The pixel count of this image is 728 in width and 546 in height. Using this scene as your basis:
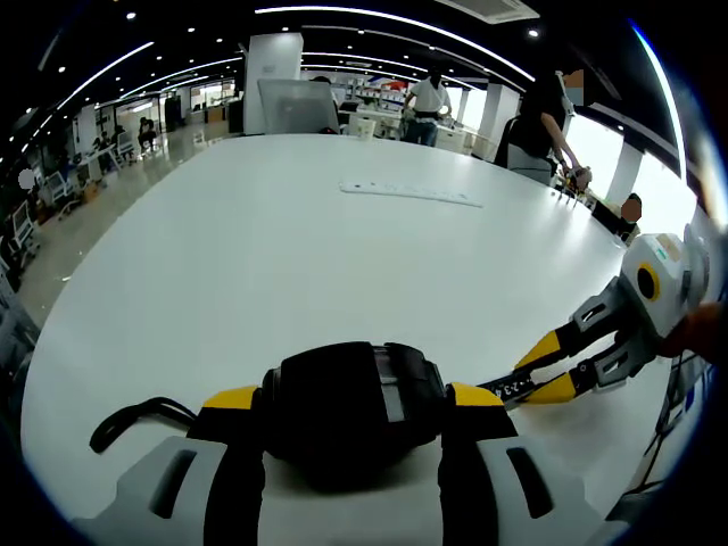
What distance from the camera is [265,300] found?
0.21 meters

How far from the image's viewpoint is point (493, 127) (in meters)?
4.36

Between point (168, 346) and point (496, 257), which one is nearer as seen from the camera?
point (168, 346)

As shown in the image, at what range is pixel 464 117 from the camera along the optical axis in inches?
199.67

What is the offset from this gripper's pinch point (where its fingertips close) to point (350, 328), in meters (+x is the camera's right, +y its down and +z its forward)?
(-0.011, -0.014, 0.086)

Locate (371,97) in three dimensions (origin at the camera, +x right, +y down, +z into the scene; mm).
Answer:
(289, -4294, 4601)

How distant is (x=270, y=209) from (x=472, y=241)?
1.021 feet

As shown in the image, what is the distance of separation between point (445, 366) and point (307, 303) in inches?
5.23

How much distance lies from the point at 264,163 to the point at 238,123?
14.883 ft

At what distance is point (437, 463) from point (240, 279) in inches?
9.41

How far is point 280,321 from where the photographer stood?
0.640 feet

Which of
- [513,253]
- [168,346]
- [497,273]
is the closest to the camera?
[168,346]

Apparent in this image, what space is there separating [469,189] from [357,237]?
0.41 m

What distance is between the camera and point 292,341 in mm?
184

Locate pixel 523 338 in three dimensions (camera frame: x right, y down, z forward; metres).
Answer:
(0.175, 0.066, 0.207)

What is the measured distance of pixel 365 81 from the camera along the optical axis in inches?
183.67

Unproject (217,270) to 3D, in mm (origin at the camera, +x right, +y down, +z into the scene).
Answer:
(-156, -7, 232)

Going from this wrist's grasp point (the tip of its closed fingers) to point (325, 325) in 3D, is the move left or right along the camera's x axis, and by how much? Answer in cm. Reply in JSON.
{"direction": "left", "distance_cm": 3.2}

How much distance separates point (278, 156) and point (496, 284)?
0.59 m

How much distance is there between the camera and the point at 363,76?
4.59m

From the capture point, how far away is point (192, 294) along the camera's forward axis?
0.20 metres

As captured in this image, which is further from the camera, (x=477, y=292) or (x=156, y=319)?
(x=477, y=292)

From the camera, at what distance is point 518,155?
0.98 metres

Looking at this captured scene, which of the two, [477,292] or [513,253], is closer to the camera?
[477,292]

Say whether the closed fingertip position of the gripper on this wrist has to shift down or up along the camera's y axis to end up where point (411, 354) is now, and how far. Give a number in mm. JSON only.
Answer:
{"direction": "up", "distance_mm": 29}

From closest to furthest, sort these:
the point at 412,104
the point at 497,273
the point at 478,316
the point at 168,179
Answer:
the point at 478,316
the point at 497,273
the point at 168,179
the point at 412,104

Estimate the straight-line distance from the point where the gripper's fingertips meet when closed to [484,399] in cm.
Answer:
6.0
